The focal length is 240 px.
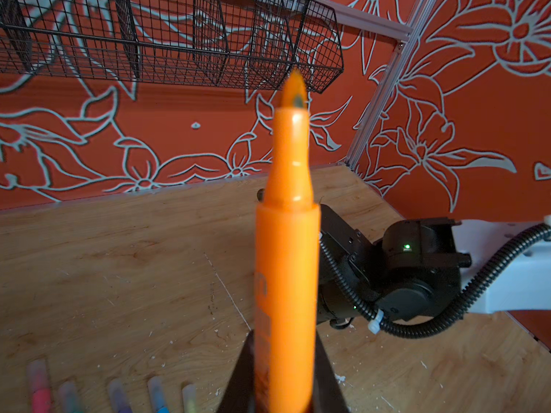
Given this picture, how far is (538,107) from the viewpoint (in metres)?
0.508

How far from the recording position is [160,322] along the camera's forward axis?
375 mm

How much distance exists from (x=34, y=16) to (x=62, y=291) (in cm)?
36.6

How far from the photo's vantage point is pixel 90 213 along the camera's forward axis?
0.484 m

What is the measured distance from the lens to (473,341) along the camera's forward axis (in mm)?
478

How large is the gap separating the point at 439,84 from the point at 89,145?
0.846m

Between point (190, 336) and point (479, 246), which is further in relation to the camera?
point (190, 336)

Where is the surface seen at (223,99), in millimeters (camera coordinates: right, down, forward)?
(-117, -225, 549)

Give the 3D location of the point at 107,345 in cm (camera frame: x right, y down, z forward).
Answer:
(-23.0, 17.8, 34.0)

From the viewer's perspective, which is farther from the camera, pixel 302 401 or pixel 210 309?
pixel 210 309

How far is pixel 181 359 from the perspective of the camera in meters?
0.349

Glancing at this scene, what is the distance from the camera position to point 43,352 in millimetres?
319

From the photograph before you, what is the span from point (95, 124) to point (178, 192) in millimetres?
198

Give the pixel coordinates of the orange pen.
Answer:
[287, 257]

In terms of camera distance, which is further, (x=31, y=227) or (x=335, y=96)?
(x=335, y=96)

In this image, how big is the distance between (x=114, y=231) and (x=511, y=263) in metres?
0.559

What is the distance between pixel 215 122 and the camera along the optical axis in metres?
0.575

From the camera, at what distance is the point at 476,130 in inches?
23.82
